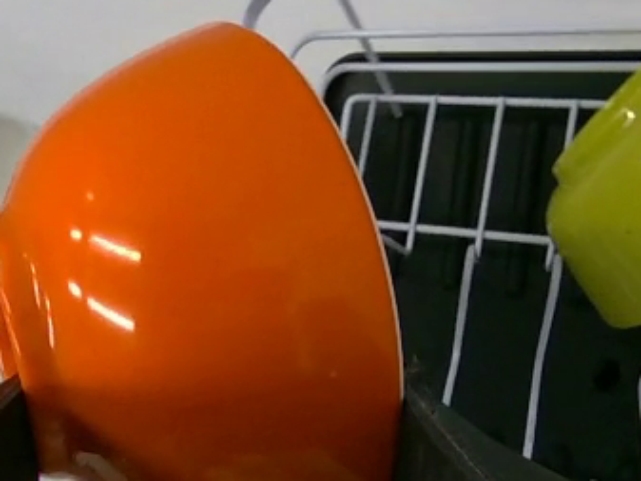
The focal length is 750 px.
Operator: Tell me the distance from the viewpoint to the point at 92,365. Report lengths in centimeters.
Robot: 11.8 centimeters.
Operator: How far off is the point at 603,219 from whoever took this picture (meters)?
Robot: 0.248 meters.
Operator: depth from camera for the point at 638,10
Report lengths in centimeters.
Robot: 39.5 centimeters.
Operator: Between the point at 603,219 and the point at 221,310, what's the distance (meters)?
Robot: 0.169 meters.
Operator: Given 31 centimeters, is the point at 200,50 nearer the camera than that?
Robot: Yep.
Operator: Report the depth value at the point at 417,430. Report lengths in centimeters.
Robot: 12.2 centimeters.
